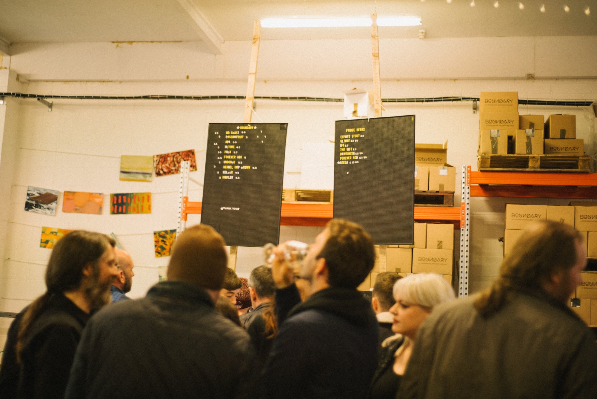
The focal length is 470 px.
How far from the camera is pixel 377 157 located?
4.26 metres

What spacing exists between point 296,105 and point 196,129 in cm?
141

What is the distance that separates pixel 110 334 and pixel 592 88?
20.5 feet

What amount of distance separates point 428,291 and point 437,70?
4.54 metres

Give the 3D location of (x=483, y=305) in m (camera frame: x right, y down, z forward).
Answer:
(0.57, 0.33, 1.44)

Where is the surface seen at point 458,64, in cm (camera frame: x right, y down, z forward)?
(204, -171, 596)

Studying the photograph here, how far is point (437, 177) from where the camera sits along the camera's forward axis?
16.6ft

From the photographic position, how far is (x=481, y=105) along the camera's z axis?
5.07 m

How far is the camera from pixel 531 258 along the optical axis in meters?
1.45

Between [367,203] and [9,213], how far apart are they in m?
5.28

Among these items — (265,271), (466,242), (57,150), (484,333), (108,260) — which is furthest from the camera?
(57,150)

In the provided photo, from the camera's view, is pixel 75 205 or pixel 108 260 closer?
pixel 108 260

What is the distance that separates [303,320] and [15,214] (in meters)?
6.42

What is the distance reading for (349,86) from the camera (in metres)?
6.20

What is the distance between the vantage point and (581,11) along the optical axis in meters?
5.32

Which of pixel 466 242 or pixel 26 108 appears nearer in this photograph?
pixel 466 242

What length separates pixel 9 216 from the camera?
21.7 feet

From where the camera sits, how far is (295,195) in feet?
17.1

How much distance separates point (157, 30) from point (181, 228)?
9.48 ft

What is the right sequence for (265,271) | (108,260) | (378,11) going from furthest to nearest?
(378,11)
(265,271)
(108,260)

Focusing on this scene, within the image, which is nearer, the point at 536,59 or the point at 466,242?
the point at 466,242

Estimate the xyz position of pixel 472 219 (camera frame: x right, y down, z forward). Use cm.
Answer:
(212, 24, 570)

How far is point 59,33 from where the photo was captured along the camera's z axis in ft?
21.4
